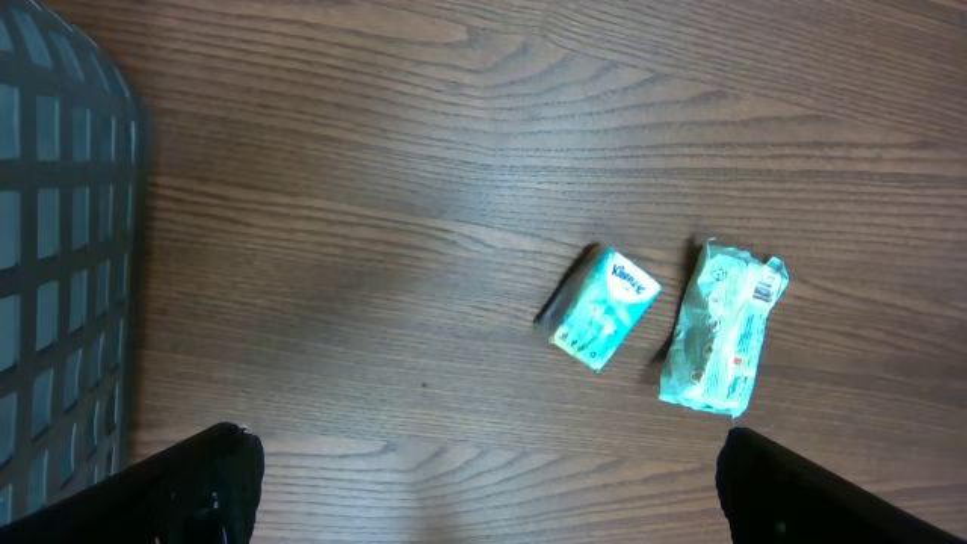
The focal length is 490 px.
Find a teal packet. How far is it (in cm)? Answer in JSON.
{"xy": [736, 286], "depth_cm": 34.3}
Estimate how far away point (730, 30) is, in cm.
33.6
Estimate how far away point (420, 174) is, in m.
0.32
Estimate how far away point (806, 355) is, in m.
0.39
